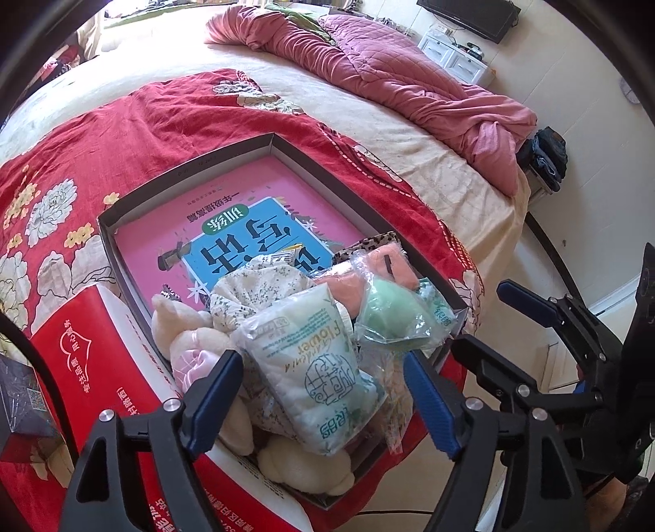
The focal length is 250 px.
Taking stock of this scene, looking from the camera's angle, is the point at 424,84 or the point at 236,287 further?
the point at 424,84

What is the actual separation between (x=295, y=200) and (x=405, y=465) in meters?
0.899

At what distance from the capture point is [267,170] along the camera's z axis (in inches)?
10.41

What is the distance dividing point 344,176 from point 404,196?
8.4 cm

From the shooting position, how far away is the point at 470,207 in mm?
381

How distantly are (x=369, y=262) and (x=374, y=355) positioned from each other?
83 mm

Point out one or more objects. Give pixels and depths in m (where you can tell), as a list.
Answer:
- tissue pack (311, 368): 0.105 m
- shallow box (186, 172): 0.212 m
- red bedspread (135, 123)
- plush toy (193, 340): 0.116 m
- bagged green sponge (393, 311): 0.139 m

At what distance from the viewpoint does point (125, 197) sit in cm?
16.7

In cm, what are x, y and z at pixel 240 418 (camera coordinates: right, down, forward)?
(-4.2, 6.5, 10.8)

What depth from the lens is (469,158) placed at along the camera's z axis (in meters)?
0.478

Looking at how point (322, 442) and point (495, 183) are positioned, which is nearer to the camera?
point (322, 442)

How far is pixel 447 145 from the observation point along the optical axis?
0.491 metres

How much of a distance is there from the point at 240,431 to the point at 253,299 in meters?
0.074

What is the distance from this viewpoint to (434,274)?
234 millimetres

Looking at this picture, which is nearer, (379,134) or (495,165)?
(379,134)

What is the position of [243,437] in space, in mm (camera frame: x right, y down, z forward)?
(-41, 77, 106)

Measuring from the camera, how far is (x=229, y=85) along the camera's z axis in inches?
14.22

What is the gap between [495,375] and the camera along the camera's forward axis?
0.099 metres
